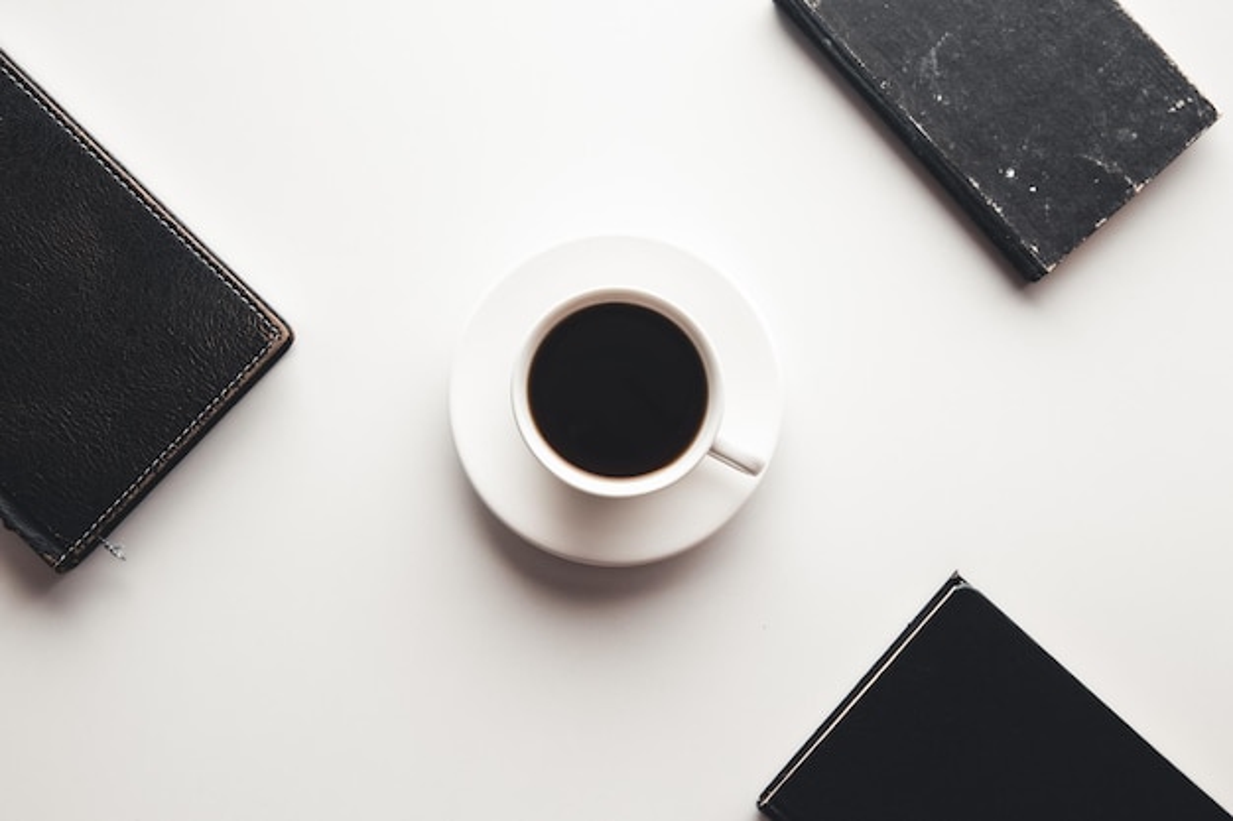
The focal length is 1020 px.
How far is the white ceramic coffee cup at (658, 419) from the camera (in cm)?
61.4
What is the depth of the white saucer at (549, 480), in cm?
66.5
